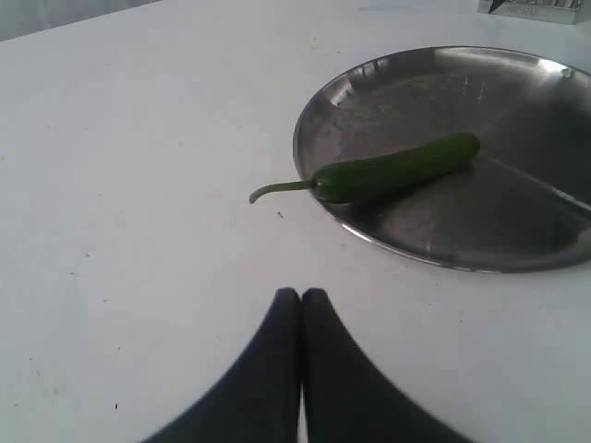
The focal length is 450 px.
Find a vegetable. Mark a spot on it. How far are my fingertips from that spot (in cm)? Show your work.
Where the fingertips would meet: pixel (299, 322), depth ≈ 12.0 cm
Vegetable: pixel (397, 168), depth ≈ 30.1 cm
Ahead = object depth − fingertip depth = 30.1 − 12.0 = 18.1 cm
Right of the fingertips ≈ 6.7 cm
Down from the fingertips ≈ -5.3 cm
Total distance = √(ahead² + right² + down²) = √(18.1² + 6.7² + (-5.3)²) = 20.0 cm
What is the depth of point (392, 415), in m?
0.065
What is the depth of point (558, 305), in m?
0.240
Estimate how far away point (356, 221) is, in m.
0.296
